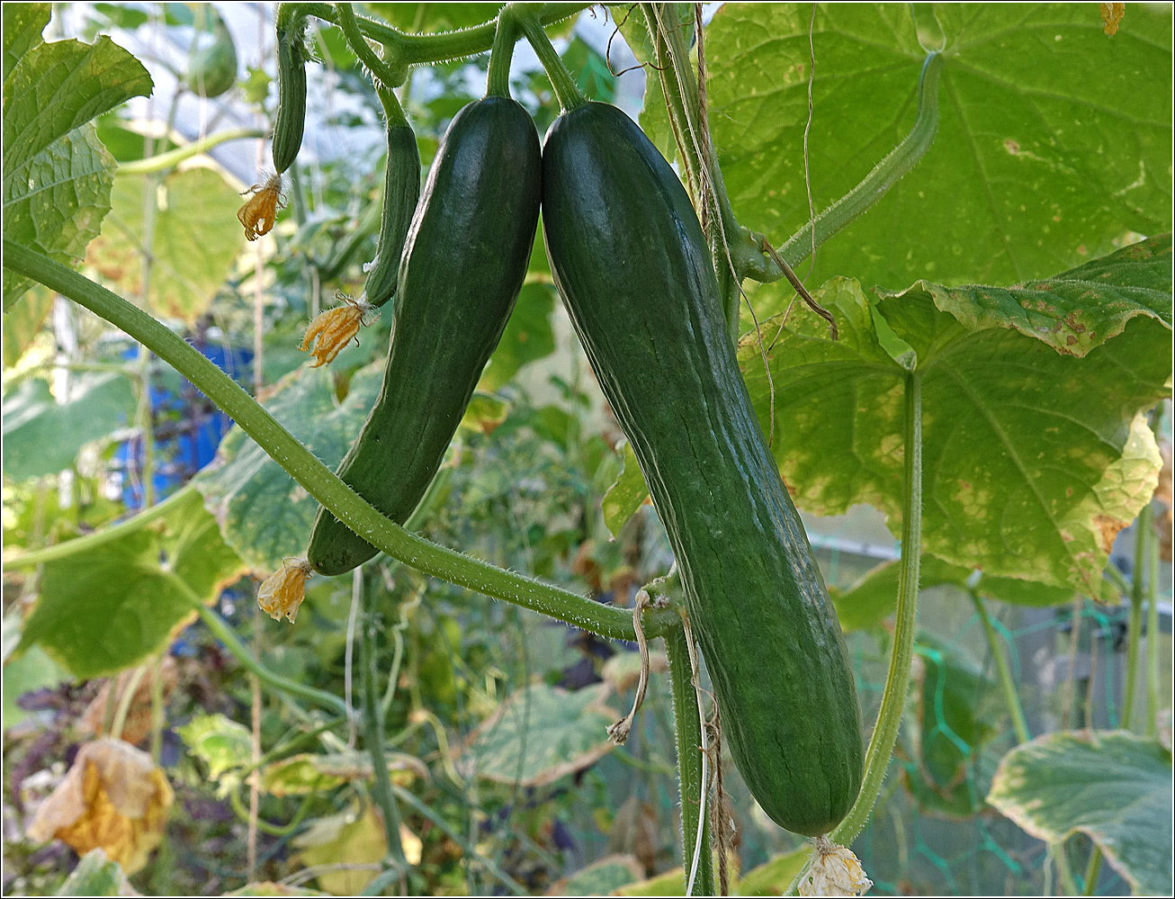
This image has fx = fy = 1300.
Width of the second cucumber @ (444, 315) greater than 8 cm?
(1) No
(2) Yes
1
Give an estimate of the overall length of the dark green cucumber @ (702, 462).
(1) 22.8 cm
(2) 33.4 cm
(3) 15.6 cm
1
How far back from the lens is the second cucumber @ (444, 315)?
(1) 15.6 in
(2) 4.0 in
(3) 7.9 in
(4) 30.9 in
1
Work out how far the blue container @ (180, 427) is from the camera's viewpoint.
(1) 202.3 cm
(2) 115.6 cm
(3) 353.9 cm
2
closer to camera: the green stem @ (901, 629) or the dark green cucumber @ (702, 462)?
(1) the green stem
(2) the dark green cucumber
2
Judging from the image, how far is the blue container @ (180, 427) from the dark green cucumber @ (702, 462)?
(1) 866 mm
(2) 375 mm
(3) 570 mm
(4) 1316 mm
1
